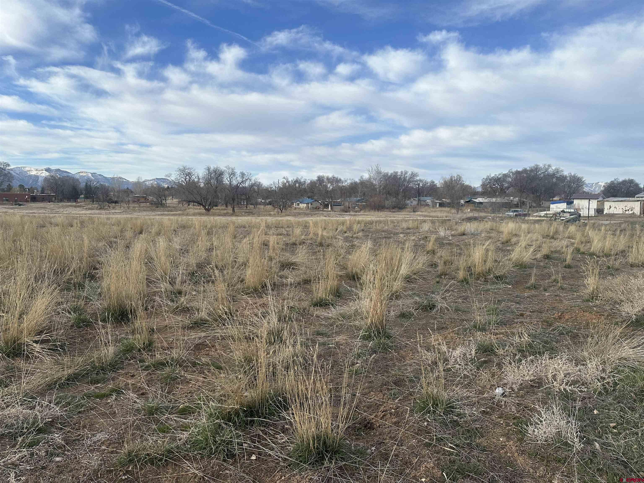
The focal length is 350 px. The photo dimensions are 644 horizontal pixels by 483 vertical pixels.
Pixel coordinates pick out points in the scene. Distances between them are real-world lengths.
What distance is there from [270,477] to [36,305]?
9.62ft

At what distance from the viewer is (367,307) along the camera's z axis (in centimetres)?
384

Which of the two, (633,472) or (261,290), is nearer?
(633,472)

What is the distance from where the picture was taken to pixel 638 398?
2369 millimetres

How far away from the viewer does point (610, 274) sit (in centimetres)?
698

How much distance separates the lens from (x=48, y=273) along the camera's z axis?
5316 mm

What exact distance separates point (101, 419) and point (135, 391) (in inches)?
12.6

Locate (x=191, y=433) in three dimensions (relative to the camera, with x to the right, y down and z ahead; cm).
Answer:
(-75, 110, 203)

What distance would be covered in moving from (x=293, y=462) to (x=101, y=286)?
13.9ft

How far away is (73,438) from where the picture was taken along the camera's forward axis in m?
2.01

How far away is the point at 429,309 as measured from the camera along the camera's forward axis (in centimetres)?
454

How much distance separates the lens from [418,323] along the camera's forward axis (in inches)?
159

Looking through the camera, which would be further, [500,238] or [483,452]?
[500,238]

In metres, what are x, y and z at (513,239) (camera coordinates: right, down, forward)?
(6.74, -0.07, 12.38)

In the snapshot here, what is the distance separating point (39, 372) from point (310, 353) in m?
2.04

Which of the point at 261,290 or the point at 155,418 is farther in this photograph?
the point at 261,290

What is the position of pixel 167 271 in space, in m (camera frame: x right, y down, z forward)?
(-2.47, 0.48, 5.65)

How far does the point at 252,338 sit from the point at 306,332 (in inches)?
24.3

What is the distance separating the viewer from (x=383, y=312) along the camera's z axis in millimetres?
3689

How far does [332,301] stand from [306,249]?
4626 millimetres

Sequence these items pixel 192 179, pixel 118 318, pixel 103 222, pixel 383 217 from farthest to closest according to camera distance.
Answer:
pixel 192 179, pixel 383 217, pixel 103 222, pixel 118 318

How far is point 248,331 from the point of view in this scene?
341 cm

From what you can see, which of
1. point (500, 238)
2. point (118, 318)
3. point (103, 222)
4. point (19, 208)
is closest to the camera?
point (118, 318)
